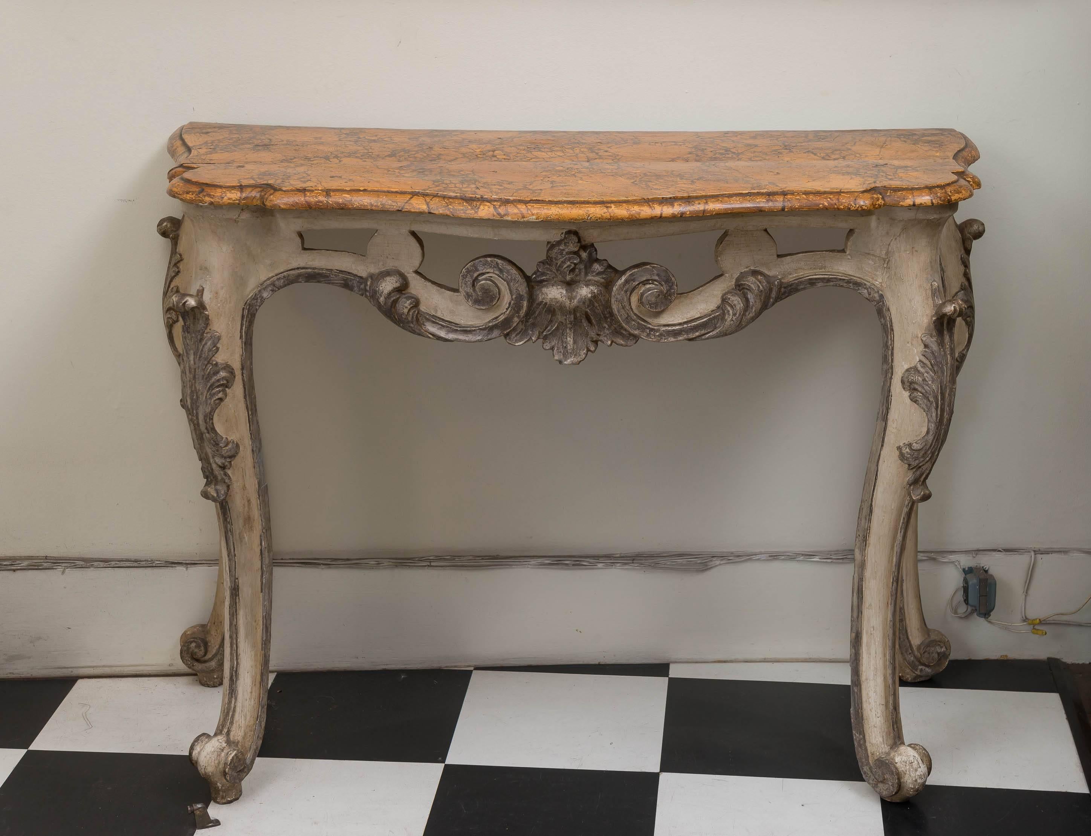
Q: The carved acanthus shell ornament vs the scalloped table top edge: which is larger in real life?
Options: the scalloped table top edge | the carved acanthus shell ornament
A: the scalloped table top edge
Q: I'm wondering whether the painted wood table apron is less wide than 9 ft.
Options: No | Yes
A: Yes
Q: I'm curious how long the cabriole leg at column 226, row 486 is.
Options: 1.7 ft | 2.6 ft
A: 2.6 ft
